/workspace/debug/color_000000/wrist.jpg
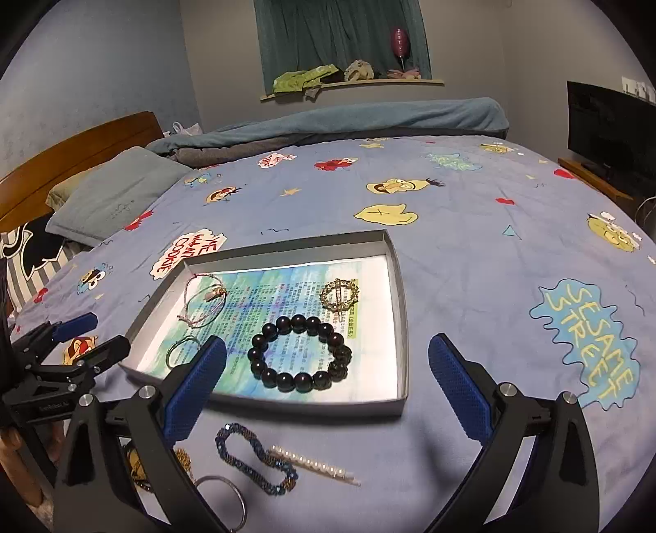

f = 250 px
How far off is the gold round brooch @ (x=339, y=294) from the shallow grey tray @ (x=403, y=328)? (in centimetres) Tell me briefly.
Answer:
Somewhere around 8.7 centimeters.
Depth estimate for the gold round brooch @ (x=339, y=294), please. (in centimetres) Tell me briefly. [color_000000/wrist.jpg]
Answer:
Somewhere near 24.7 centimeters.
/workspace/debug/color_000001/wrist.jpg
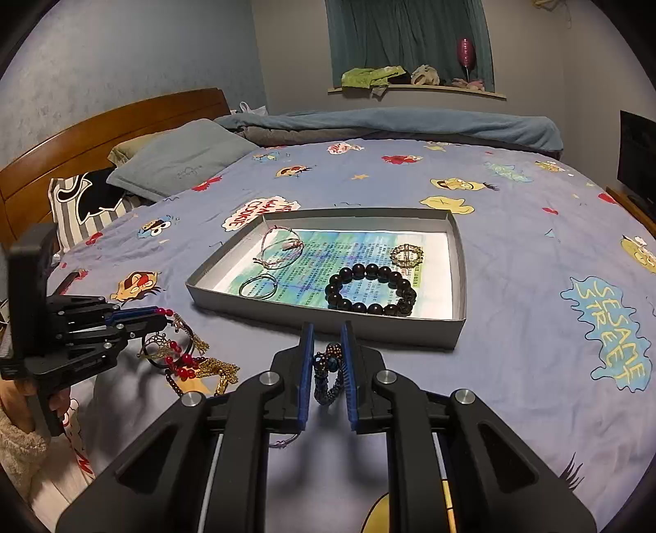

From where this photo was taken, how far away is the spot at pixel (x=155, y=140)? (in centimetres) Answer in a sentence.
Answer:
Its depth is about 83.4 centimeters.
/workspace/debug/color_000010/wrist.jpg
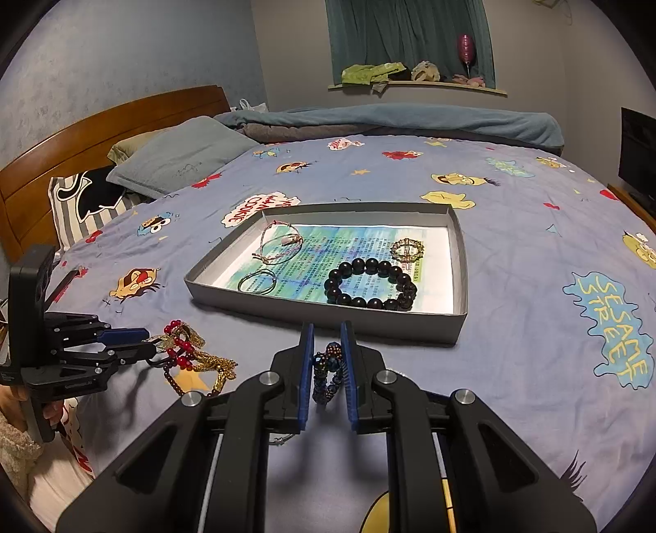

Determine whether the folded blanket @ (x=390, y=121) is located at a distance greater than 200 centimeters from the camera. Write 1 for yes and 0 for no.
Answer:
0
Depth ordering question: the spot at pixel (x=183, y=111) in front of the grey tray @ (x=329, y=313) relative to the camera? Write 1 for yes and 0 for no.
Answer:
0
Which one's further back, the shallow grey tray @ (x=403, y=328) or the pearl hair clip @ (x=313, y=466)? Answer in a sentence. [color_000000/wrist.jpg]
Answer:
My answer is the shallow grey tray.
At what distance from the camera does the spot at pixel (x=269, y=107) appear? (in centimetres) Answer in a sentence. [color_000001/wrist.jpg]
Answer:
Its depth is about 213.8 centimeters.
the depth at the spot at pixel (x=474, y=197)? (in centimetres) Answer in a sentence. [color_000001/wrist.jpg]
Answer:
It's roughly 41.1 centimeters from the lens.
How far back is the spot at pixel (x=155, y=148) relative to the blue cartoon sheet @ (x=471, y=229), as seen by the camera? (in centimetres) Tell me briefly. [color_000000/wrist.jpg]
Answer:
Approximately 77.4 centimeters.
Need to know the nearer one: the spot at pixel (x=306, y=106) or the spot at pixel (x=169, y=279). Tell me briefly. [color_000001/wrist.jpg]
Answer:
Going with the spot at pixel (x=169, y=279).
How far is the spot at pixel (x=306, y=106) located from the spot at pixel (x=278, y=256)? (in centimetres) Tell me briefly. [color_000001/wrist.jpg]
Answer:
About 230.1 centimeters.
